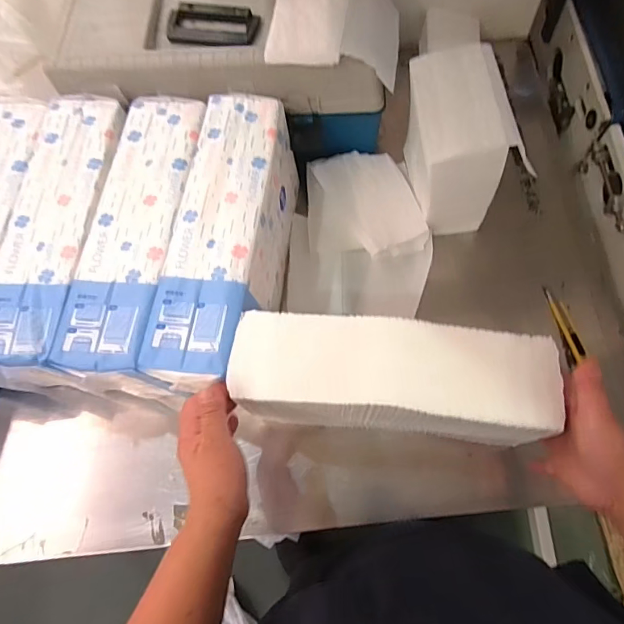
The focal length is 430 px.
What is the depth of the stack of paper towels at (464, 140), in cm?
55.8
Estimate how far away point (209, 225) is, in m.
0.473
